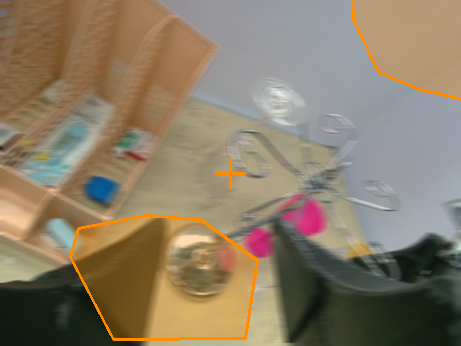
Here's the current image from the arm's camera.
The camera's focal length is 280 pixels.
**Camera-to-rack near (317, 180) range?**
31 centimetres

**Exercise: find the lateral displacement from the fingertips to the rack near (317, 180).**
right: 10 centimetres

